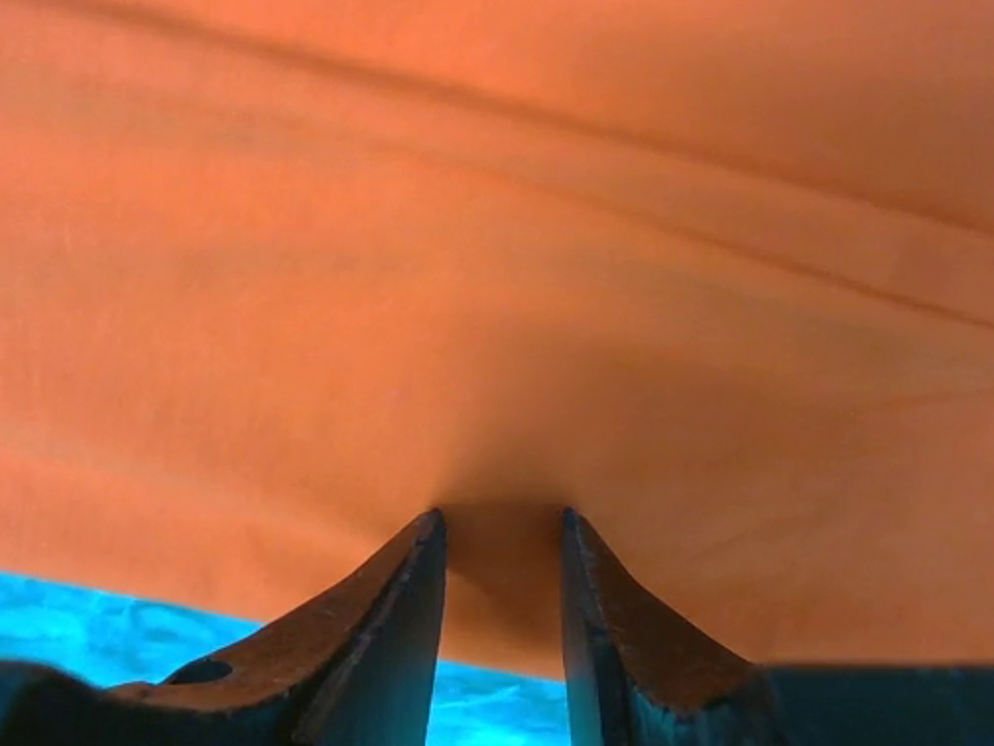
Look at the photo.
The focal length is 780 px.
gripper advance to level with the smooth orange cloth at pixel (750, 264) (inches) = 0.8
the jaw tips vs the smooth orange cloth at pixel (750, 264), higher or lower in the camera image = lower
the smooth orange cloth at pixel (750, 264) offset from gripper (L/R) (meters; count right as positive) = +0.042
